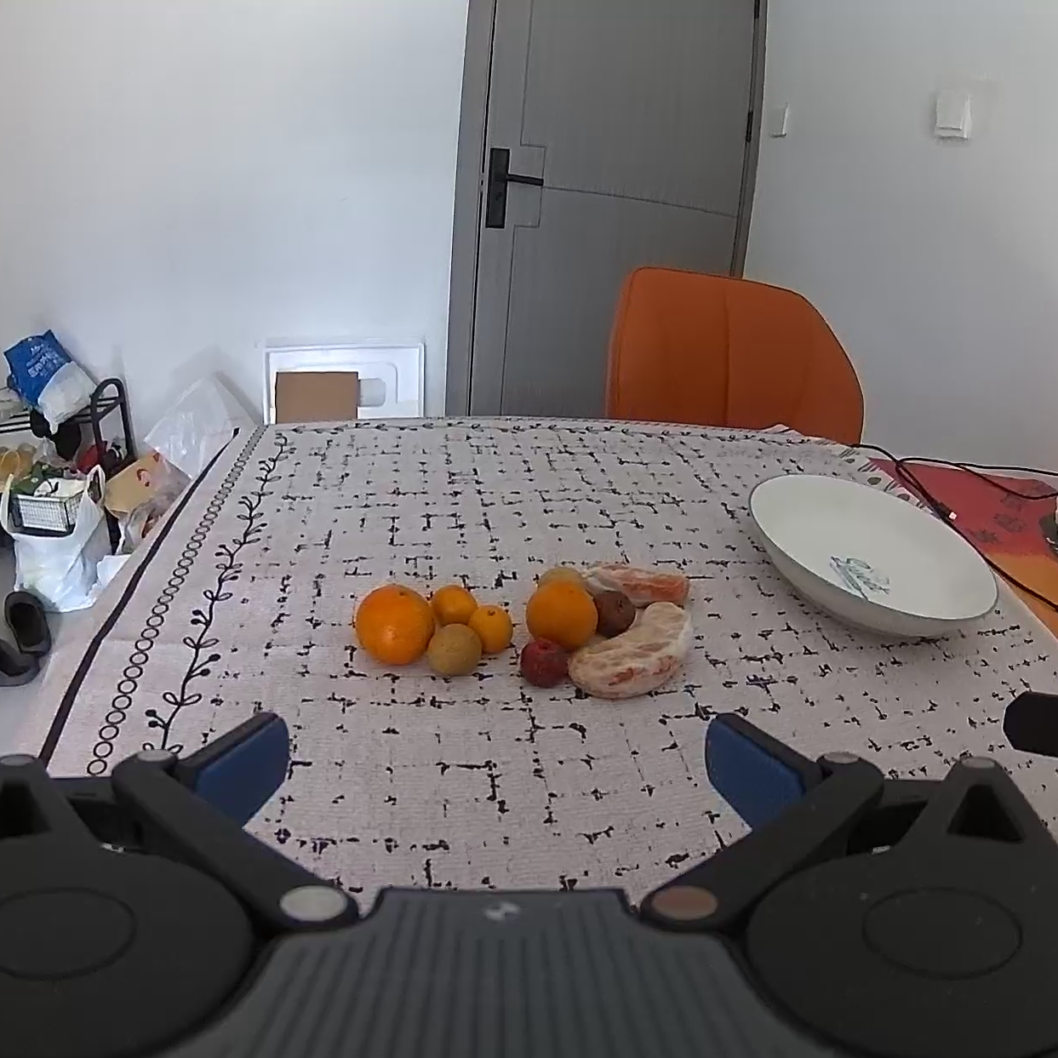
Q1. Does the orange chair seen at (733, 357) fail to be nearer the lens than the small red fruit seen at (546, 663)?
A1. Yes

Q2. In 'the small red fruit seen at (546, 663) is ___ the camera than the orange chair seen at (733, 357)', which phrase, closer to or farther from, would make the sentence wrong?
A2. Farther from

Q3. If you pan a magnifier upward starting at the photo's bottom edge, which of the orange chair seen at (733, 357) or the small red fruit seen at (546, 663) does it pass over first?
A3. The small red fruit

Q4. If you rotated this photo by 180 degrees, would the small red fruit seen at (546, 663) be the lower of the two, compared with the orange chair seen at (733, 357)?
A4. No

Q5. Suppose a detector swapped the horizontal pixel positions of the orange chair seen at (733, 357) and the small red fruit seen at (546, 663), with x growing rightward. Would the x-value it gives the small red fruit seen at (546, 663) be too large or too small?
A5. Too large

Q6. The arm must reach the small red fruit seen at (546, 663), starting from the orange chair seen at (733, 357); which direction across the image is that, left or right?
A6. Left

